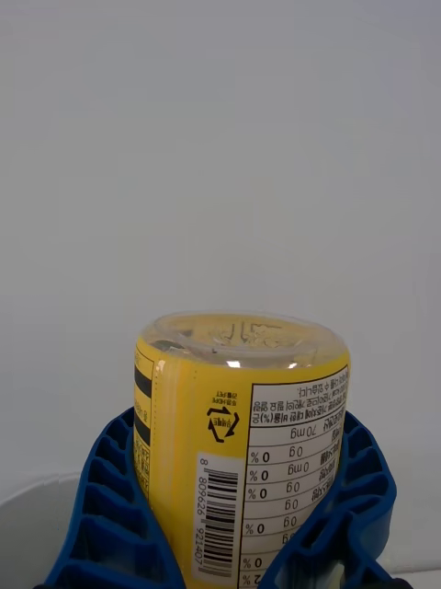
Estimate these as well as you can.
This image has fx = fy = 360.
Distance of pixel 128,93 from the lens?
Its depth is about 31.0 centimetres.
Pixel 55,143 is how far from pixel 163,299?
Somewhere around 16.9 centimetres.
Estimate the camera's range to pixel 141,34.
The camera is 30.3 centimetres from pixel 141,34.
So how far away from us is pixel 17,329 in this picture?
About 36.5 centimetres from the camera.
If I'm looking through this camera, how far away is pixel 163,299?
About 35.3 centimetres.
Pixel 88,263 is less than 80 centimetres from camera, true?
Yes.
